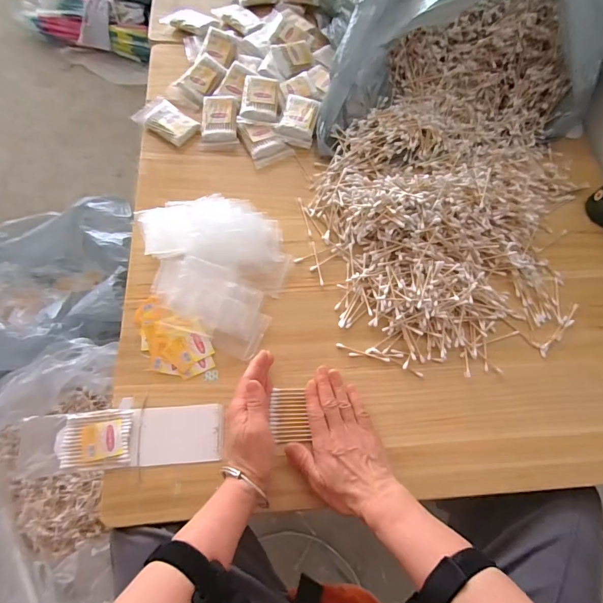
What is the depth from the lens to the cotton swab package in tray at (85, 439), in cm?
43.8
